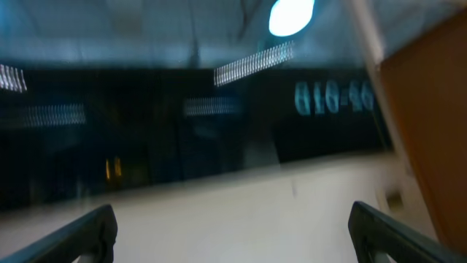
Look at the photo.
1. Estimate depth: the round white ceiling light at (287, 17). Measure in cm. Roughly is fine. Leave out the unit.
123
